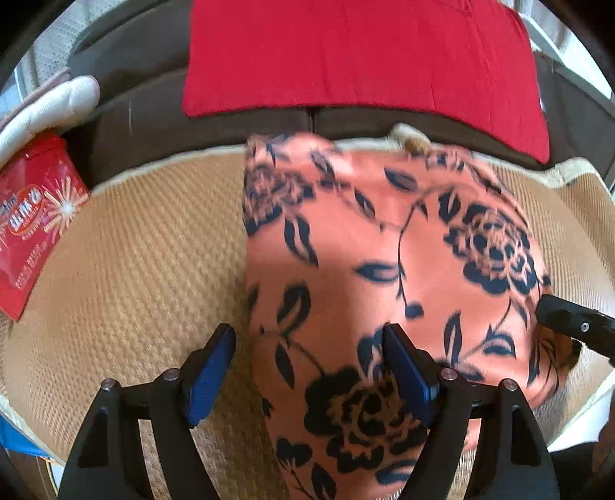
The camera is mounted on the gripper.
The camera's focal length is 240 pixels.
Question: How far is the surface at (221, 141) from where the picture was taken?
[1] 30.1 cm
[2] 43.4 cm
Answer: 2

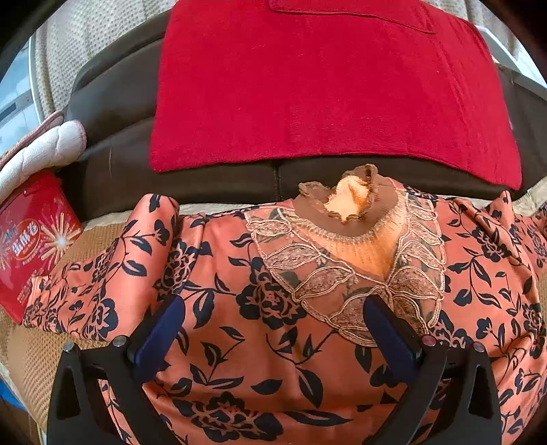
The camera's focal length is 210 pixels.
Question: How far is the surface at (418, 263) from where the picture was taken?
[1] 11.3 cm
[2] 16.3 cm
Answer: 2

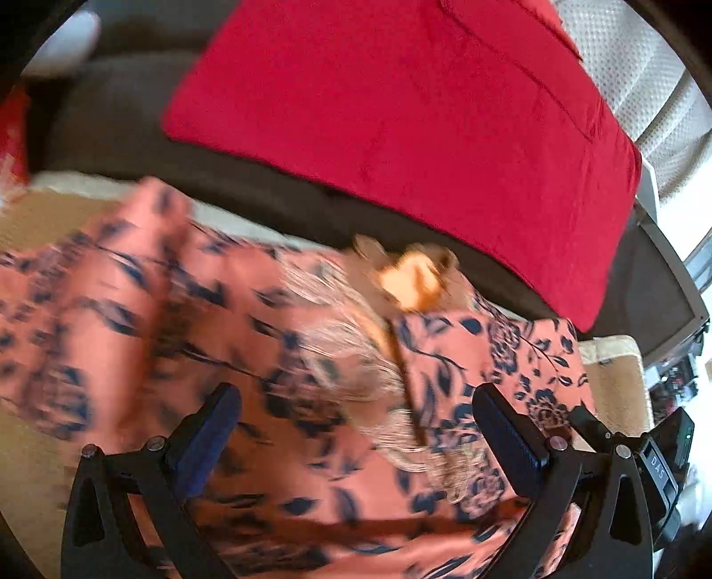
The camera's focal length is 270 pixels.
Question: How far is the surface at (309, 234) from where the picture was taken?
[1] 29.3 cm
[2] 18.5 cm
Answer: 1

